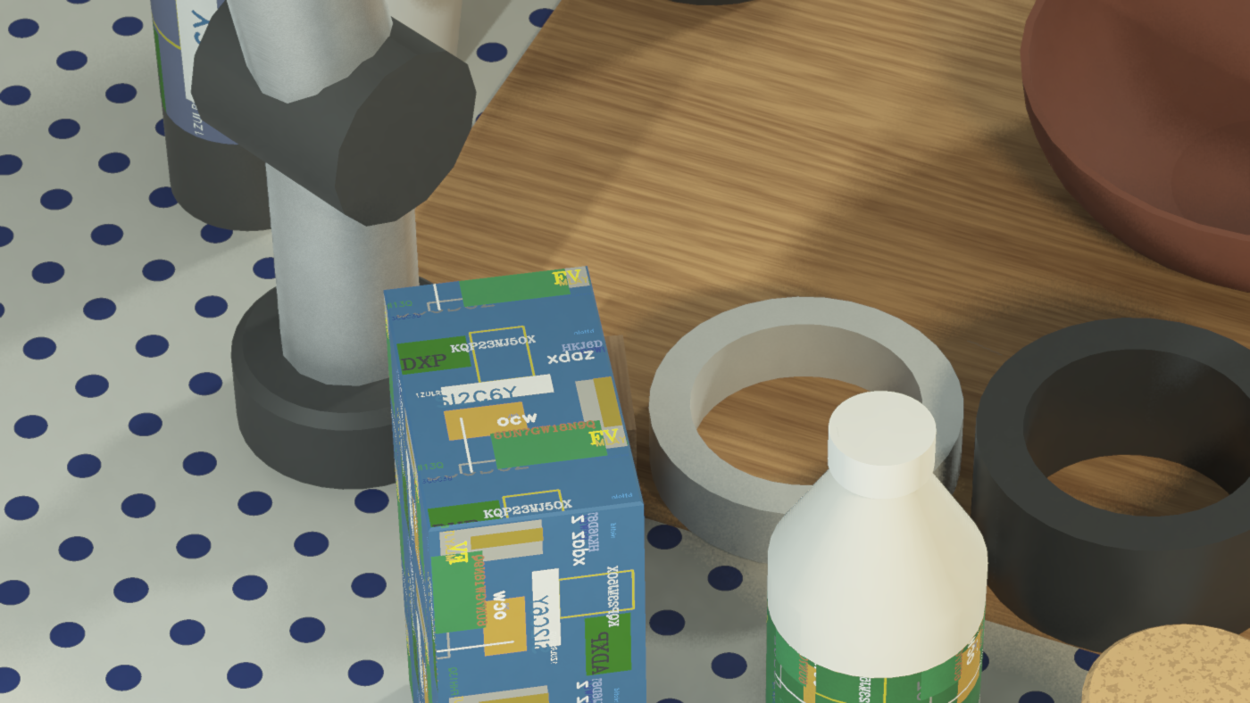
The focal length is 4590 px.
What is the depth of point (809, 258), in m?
1.587
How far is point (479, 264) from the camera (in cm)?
158.7
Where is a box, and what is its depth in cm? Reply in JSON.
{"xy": [514, 494], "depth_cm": 126.8}
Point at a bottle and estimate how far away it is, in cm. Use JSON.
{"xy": [876, 571], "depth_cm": 129.1}
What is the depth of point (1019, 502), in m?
1.431
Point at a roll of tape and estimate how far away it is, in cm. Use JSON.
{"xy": [1104, 412], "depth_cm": 150.0}
